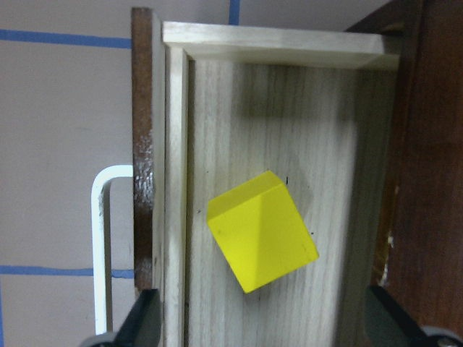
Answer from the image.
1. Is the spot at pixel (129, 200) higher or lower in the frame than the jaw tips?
higher
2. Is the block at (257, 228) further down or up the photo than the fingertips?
up
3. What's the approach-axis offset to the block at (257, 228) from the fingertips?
4.3 cm
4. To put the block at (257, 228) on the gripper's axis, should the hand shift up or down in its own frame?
up
